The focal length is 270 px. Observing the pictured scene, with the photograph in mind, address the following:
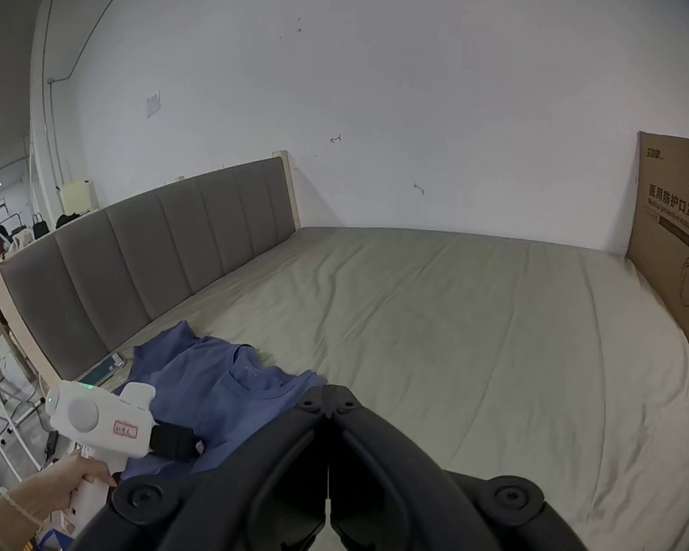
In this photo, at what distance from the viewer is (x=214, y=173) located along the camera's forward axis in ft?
2.60

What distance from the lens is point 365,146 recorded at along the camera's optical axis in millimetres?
987

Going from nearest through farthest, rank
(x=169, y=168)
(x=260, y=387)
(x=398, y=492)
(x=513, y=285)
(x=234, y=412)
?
1. (x=398, y=492)
2. (x=234, y=412)
3. (x=260, y=387)
4. (x=513, y=285)
5. (x=169, y=168)

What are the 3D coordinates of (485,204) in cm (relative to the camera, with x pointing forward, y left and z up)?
(89.5, -53.2, 26.8)

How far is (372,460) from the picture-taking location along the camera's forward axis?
0.06 m

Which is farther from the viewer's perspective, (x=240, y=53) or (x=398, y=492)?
(x=240, y=53)

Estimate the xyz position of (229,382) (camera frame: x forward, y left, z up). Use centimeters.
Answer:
(40.5, 19.6, -18.4)

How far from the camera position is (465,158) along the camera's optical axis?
85.3 cm

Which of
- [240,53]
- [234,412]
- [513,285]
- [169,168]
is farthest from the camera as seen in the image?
[169,168]

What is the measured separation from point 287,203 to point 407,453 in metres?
1.18

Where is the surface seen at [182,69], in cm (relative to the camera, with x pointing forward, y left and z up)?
(109.5, 96.3, 127.5)

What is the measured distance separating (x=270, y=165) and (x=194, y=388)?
3.029ft

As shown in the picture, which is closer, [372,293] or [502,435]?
[502,435]

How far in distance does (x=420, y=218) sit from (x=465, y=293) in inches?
20.43

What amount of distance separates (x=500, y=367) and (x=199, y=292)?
0.82 meters

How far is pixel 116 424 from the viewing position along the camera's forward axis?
0.19 m

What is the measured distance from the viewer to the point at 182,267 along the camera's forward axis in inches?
28.13

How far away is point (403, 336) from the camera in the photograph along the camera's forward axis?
492mm

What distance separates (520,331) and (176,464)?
635 mm

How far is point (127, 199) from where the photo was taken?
0.53 m

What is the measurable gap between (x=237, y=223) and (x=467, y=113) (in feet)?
3.04

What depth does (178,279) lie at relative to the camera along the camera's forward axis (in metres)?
0.70

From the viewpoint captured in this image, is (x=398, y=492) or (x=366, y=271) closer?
(x=398, y=492)
